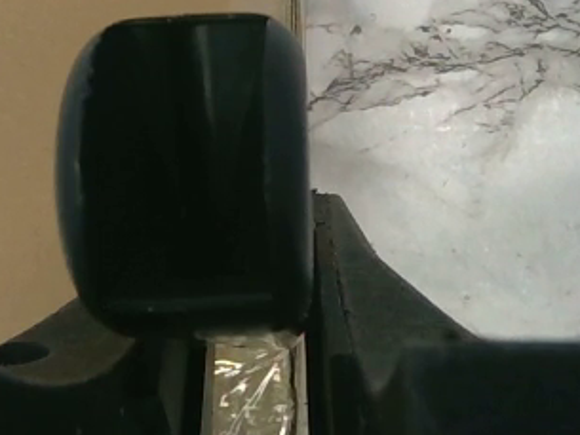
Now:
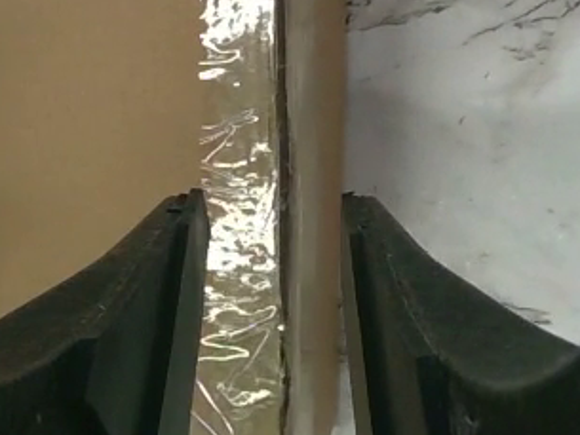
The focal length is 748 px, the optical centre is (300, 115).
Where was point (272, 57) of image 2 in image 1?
moved
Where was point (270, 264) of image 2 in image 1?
hidden
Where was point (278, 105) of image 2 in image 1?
moved
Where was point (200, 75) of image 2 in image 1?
moved
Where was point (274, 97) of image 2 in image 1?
moved
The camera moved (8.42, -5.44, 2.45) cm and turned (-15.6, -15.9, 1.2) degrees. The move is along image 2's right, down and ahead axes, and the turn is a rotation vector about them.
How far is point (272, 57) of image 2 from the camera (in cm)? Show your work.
Same point in image 1: it moved, so can't triangulate
Depth ~ 19.2 cm
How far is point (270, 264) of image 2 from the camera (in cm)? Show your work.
Same point in image 1: hidden, so can't triangulate
Depth ~ 20.4 cm
